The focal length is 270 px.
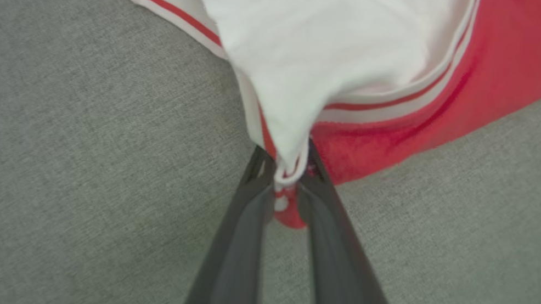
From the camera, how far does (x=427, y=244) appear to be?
0.465ft

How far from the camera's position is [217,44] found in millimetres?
121

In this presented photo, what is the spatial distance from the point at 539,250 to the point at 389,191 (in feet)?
0.345

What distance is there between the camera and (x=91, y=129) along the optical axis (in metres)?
0.124

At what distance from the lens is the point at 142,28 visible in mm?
122

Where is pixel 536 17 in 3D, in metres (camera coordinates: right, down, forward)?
(0.141, -0.070, 0.126)

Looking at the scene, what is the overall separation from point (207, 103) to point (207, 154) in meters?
0.024

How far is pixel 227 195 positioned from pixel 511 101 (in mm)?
148

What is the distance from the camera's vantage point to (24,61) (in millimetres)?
121

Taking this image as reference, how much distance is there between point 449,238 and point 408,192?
3.6 centimetres

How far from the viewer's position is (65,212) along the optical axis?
0.411ft

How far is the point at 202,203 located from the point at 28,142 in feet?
0.282

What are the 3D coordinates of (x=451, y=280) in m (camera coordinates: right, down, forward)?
(0.098, 0.069, 0.147)

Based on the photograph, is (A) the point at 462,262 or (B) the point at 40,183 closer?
(B) the point at 40,183

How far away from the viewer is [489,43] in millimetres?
119

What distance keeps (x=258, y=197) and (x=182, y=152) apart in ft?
0.212

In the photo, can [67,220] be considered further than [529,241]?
No

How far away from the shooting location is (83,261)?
0.128 m

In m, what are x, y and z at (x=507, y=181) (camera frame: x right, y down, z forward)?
(0.130, 0.016, 0.142)

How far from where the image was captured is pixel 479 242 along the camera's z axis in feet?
0.475

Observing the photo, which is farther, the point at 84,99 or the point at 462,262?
the point at 462,262
